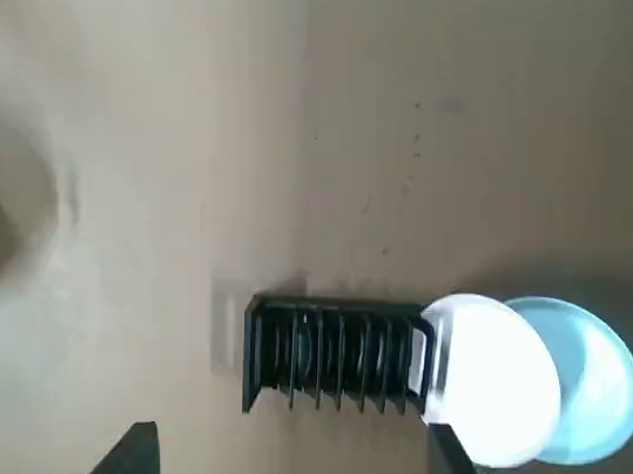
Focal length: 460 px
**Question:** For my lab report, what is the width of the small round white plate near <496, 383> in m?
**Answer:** Somewhere near 0.137 m.

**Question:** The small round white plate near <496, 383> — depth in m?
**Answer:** Close to 0.507 m.

